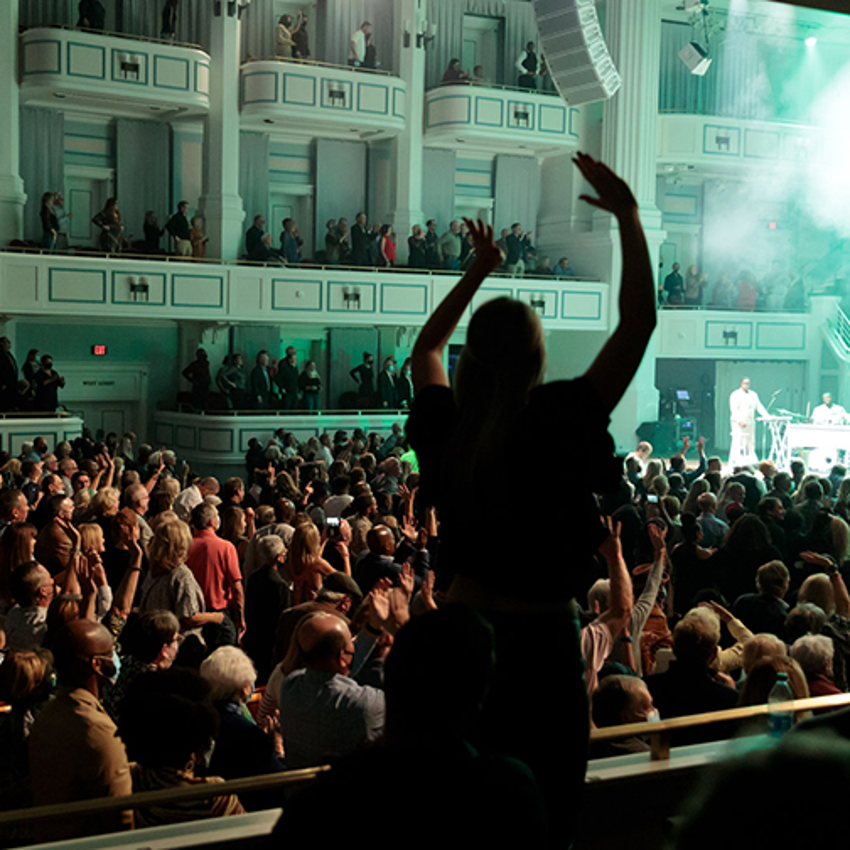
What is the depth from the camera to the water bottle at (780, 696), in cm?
324.8
